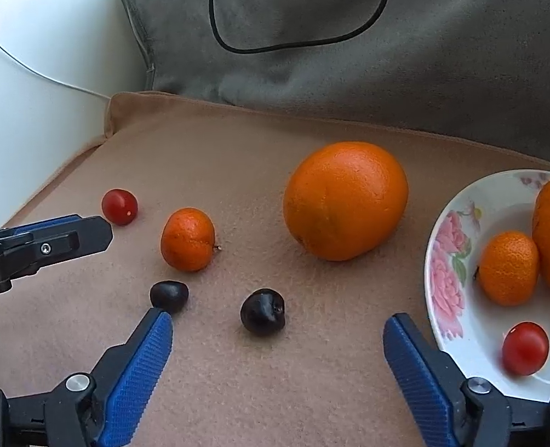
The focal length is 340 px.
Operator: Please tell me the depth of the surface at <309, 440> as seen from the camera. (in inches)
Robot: 5.1
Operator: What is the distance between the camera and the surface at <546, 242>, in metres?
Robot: 0.129
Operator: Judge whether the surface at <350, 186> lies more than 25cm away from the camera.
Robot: no
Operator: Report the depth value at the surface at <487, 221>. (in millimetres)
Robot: 169
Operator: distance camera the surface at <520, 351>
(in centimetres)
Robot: 11.3
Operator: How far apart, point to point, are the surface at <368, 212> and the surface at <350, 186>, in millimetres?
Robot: 16
